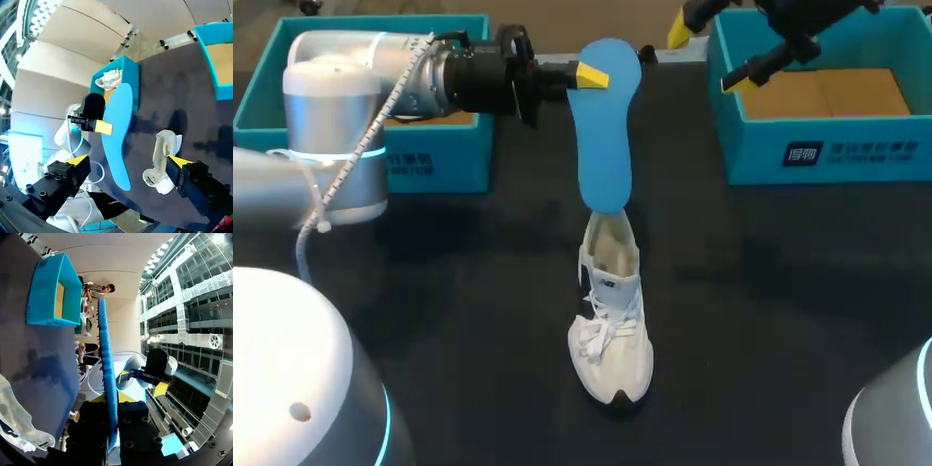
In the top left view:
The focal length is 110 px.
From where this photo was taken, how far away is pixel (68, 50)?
1.678 m.
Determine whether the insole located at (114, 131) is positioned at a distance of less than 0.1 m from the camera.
No.
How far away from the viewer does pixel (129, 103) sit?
0.197 m.
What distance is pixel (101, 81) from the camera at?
0.749 m.
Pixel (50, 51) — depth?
1.369 m.
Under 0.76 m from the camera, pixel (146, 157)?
Yes.
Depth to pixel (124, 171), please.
0.202 m.
